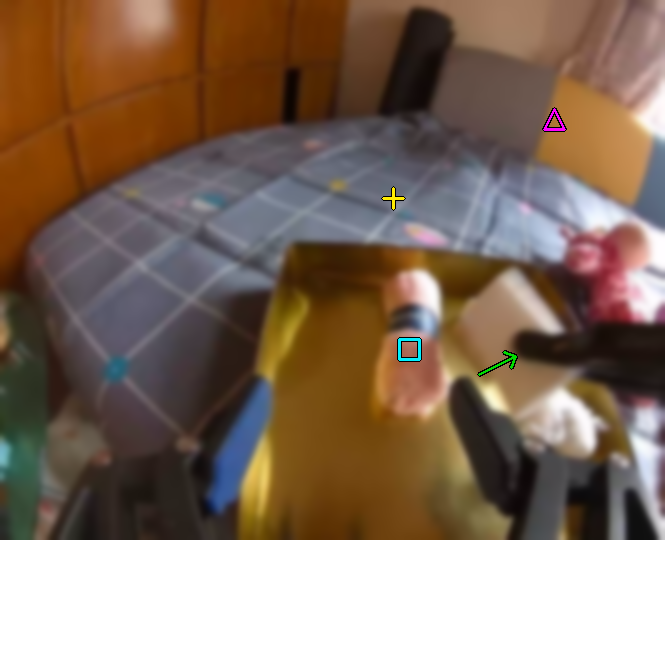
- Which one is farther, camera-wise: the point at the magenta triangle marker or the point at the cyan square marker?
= point at the magenta triangle marker
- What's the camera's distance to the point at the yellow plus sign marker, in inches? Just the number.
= 19.6
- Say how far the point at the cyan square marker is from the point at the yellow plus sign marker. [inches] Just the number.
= 13.0
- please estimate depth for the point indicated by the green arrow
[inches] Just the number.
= 6.9
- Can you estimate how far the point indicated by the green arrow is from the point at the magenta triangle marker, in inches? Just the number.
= 37.5
